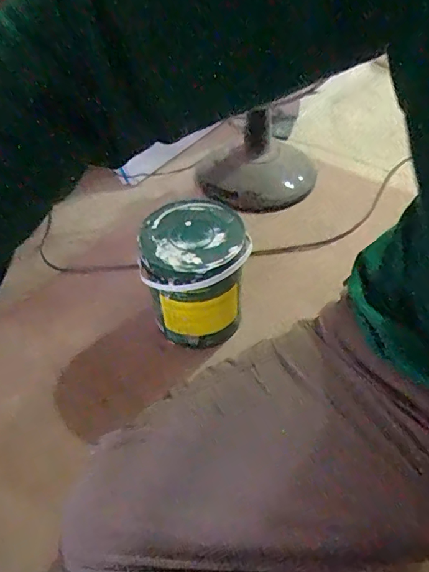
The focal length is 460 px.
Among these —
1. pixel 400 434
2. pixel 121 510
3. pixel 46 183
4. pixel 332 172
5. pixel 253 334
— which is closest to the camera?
pixel 400 434

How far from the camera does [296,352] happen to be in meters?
0.469

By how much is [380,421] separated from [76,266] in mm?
739

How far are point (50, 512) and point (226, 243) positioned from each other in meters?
0.506

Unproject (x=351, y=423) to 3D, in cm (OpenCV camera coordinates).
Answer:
(11.6, 11.7, 40.7)

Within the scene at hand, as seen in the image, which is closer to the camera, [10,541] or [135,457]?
[135,457]

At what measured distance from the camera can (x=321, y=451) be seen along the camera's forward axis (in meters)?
0.411

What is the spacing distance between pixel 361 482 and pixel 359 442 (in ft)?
0.098

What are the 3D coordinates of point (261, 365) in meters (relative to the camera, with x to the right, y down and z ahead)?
(0.047, 0.080, 0.480)

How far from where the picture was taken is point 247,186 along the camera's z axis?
108.9cm

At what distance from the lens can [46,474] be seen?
757 mm

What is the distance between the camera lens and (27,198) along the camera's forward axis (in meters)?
0.673

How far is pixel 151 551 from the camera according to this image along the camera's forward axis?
0.429 meters

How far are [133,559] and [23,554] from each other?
0.361 metres

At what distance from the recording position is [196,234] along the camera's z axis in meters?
0.743

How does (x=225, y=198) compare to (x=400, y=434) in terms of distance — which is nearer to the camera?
(x=400, y=434)

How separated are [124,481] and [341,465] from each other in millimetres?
211

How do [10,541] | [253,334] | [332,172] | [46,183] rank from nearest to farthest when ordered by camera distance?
[46,183] → [10,541] → [253,334] → [332,172]

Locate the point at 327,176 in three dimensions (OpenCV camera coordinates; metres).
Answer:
(0.277, -0.269, 1.146)

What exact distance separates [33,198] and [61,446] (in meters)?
0.416

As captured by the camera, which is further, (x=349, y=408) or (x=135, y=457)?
(x=135, y=457)

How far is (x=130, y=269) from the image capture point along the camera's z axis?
1.044 m

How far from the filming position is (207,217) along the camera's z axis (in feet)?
2.535
